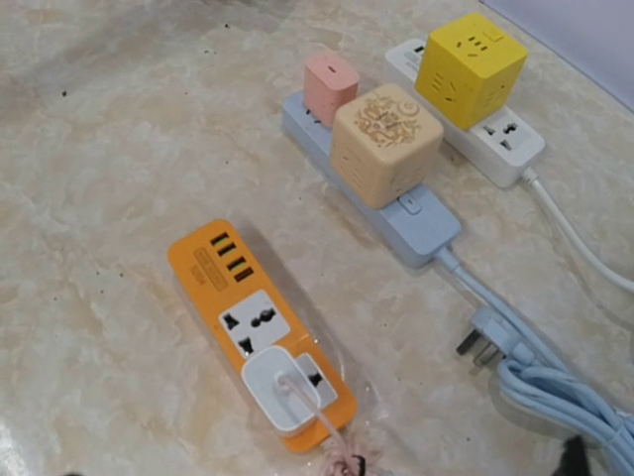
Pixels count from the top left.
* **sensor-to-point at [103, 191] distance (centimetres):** 39
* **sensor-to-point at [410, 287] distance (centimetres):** 36
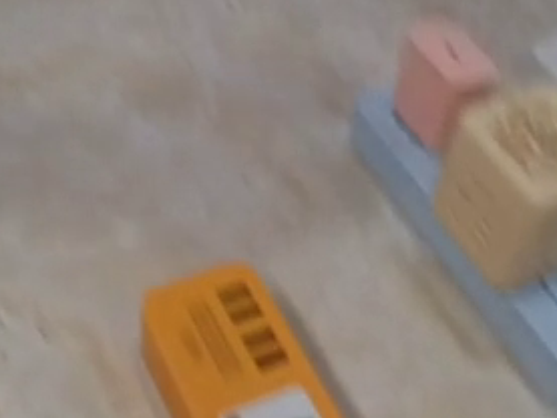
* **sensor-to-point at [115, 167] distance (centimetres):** 48
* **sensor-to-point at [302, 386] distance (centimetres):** 37
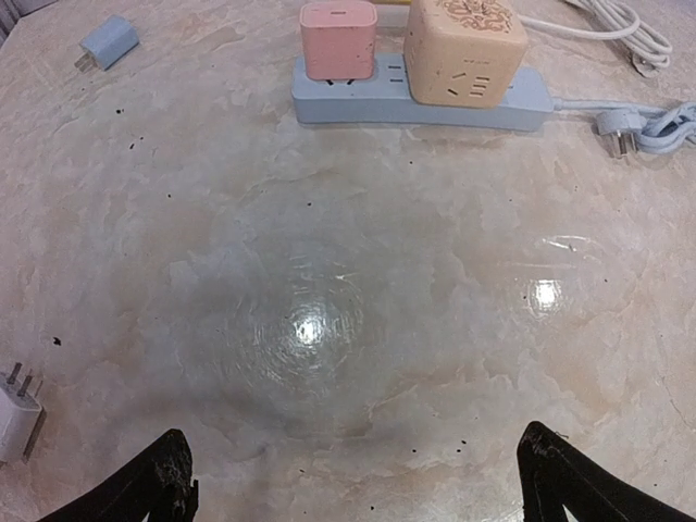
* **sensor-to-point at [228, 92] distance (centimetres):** 25
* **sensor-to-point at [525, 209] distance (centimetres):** 22
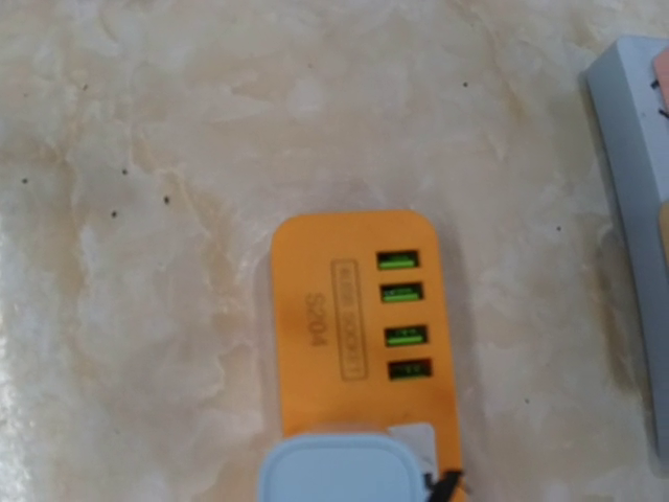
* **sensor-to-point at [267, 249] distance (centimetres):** 18
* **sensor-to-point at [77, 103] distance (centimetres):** 18
